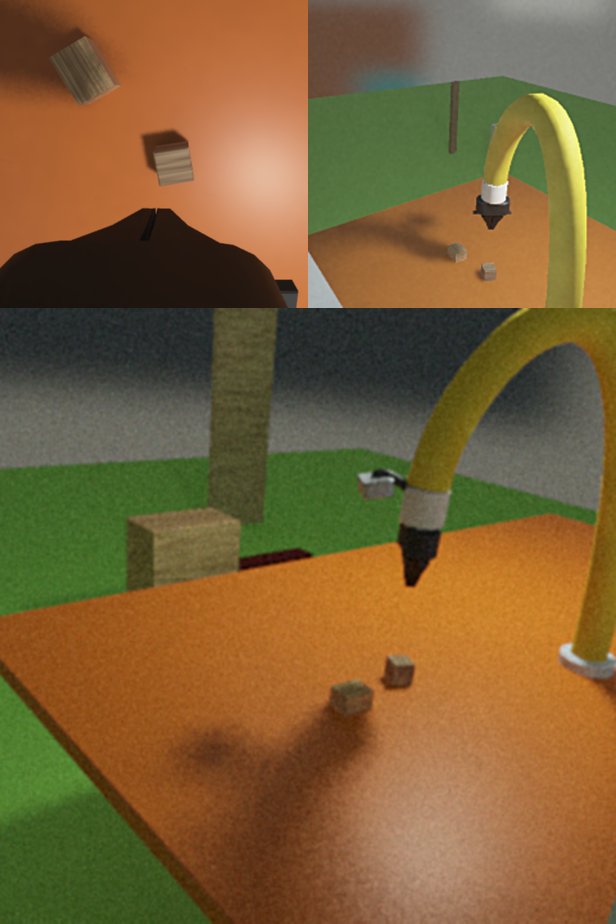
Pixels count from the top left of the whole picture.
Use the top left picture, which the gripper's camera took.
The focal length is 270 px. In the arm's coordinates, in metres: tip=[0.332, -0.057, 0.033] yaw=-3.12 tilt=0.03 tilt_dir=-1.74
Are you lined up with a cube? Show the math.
Cube: pixel (173, 164)
Where the gripper would land: (168, 160)
Offset right in the picture ≈ 0.005 m
Offset up in the picture ≈ -0.003 m
Picture right, in the arm's axes = (cos(yaw), sin(yaw)) = (cos(-3.12), sin(-3.12)) = (-1.000, -0.022)
Picture up, in the arm's axes = (-sin(yaw), cos(yaw)) = (0.022, -1.000)
Move = offset right × picture right + offset up × picture up = 0.005 × (-1.000, -0.022) + (-0.003) × (0.022, -1.000) = (-0.005, 0.003) m
Goal = tip + move = (0.332, -0.057) + (-0.005, 0.003) = (0.327, -0.054) m
Length of the move = √((-0.005)² + 0.003²) = 0.006 m
Lined up (within 0.02 m)? 0.006 < 0.02, so yes
